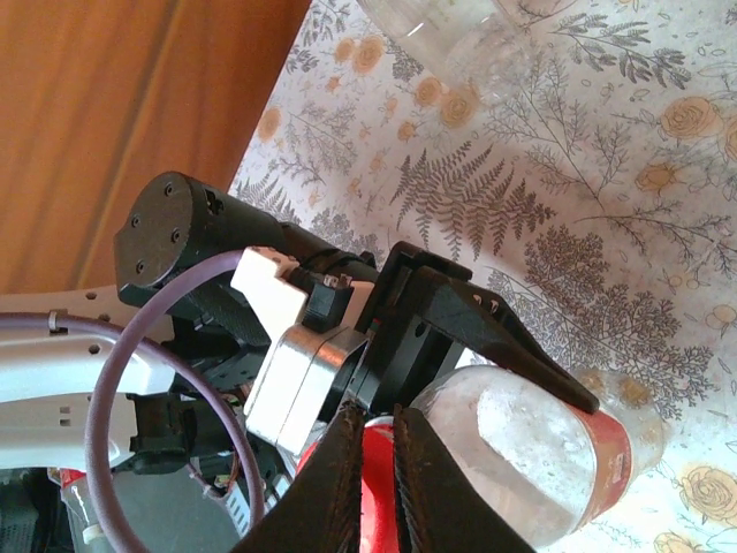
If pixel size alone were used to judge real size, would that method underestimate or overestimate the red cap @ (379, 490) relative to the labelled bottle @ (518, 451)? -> Overestimate.
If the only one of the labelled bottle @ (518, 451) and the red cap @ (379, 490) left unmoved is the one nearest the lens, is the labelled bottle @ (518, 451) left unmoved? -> No.
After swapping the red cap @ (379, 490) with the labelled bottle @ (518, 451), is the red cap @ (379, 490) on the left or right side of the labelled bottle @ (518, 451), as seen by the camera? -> Right.
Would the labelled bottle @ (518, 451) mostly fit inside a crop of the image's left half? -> No.
